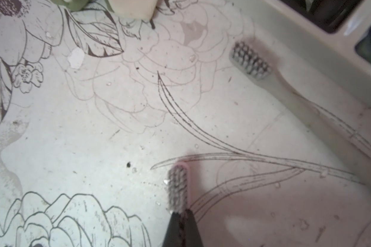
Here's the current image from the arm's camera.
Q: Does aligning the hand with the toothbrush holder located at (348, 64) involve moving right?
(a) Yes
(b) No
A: a
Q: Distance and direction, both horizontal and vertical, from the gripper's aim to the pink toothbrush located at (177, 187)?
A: Left by 0.3 centimetres / up by 0.9 centimetres
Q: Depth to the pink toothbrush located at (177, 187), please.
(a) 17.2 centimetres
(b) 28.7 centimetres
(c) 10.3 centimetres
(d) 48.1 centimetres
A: c
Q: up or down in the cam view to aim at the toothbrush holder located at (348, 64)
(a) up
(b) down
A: a
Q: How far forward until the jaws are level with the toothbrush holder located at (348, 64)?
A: 1.4 centimetres
